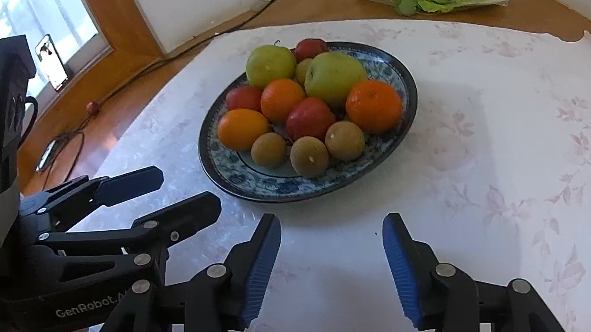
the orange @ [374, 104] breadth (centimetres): 4
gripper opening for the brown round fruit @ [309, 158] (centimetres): 2
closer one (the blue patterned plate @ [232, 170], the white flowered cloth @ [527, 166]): white flowered cloth
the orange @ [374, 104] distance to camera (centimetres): 16
